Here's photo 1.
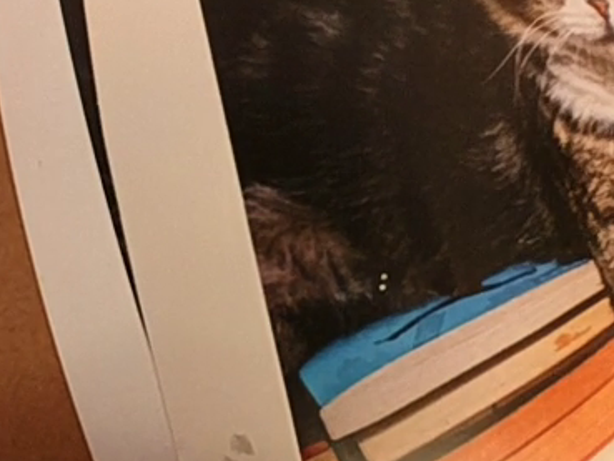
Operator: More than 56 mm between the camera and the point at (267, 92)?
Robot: Yes.
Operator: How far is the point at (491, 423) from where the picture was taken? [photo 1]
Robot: 116 mm.
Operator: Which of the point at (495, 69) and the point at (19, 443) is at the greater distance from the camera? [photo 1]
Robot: The point at (495, 69).
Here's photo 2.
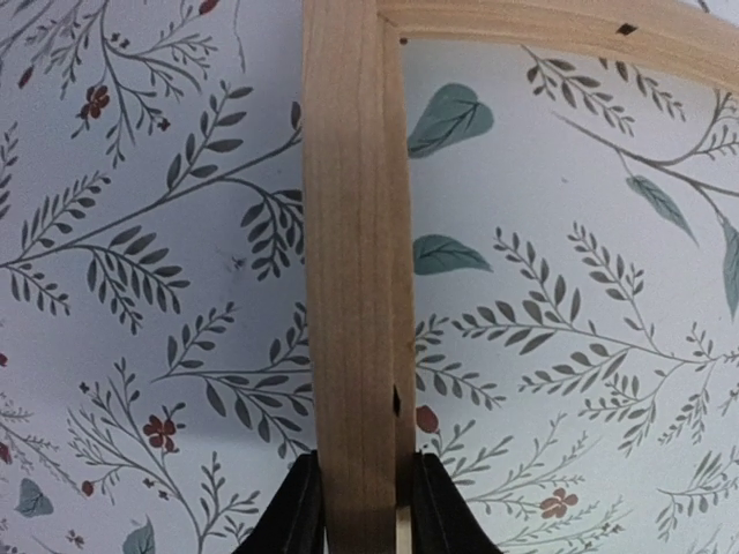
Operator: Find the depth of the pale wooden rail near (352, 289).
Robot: 83 mm.
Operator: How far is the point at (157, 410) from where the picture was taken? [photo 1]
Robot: 96 mm.
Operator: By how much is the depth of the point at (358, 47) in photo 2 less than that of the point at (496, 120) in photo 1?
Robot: 53 mm.
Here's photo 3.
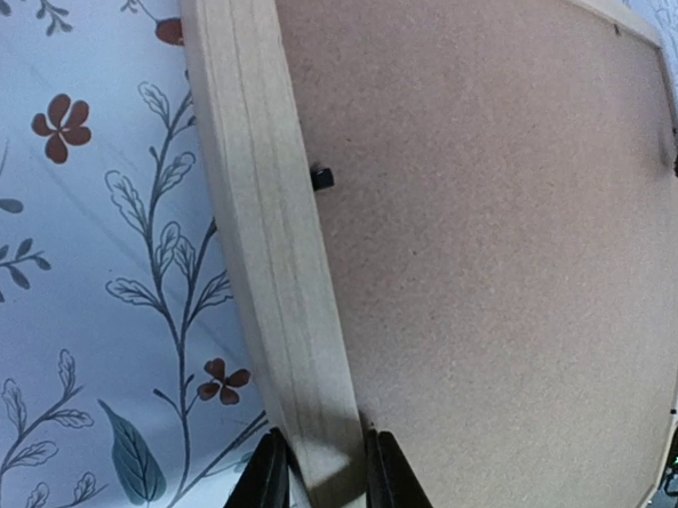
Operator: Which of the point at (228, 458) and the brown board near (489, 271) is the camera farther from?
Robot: The brown board near (489, 271).
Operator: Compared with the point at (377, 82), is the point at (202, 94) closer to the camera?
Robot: Yes.
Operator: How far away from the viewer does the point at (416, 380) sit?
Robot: 112 mm.
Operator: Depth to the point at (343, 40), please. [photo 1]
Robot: 125 mm.
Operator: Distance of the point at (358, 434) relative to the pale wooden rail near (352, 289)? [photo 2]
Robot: 33 mm.
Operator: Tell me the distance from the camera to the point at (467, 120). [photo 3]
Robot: 117 mm.
